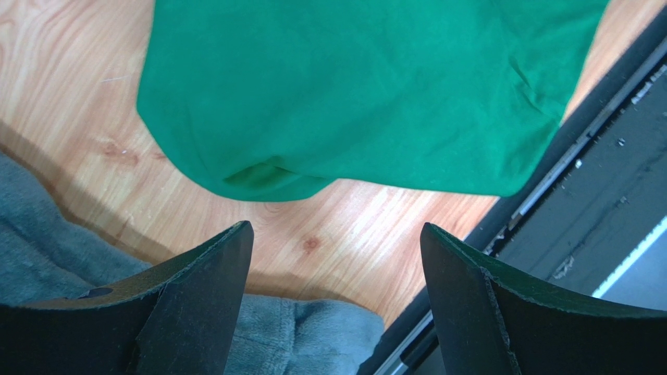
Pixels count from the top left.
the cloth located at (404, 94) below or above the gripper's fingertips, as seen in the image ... above
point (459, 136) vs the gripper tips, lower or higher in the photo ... higher
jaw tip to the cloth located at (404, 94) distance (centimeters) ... 15.9
